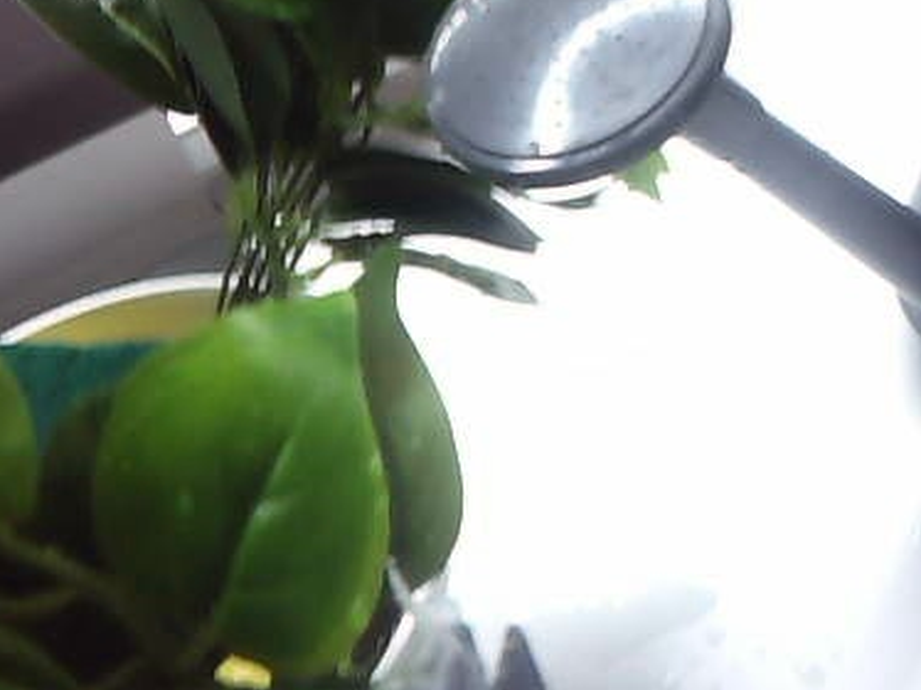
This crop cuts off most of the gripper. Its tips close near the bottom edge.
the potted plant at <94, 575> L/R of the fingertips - Left.
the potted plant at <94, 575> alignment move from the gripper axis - Left by 6.8cm, then down by 5.3cm.
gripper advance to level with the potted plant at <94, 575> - 6.1cm.
